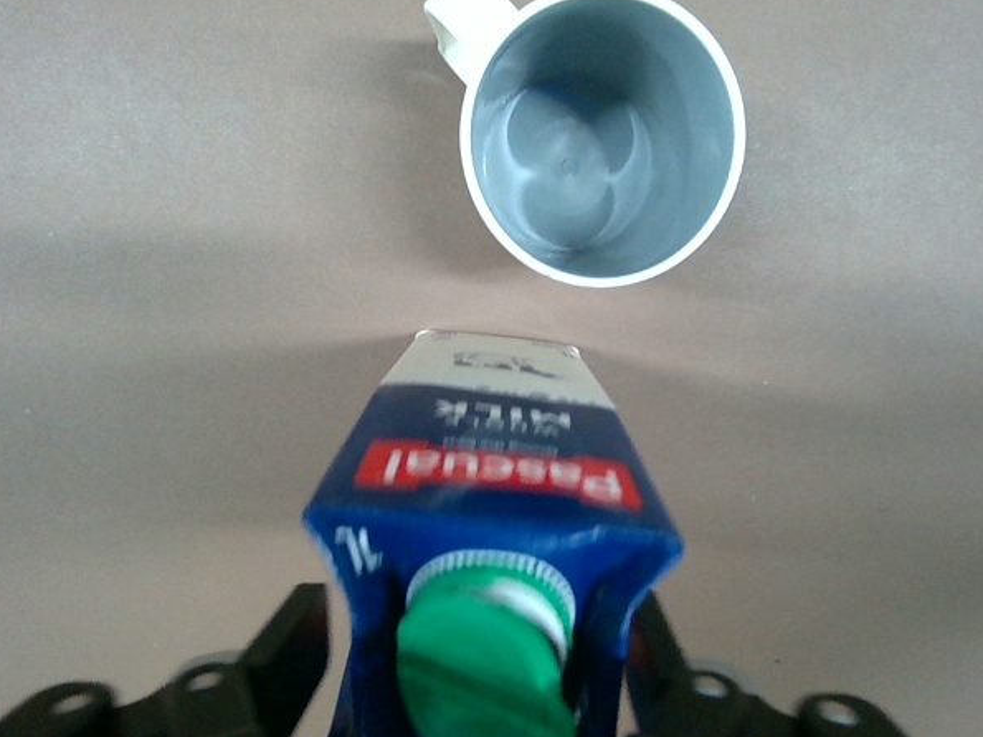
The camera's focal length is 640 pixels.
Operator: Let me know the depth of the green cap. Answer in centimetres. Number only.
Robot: 10.5
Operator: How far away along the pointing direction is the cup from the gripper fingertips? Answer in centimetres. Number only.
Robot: 12.0
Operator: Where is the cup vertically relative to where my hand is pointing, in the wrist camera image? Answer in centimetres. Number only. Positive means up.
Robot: 16.9
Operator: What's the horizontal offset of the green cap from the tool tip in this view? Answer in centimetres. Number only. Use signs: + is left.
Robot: -0.6
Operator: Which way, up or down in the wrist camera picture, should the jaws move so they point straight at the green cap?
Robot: up
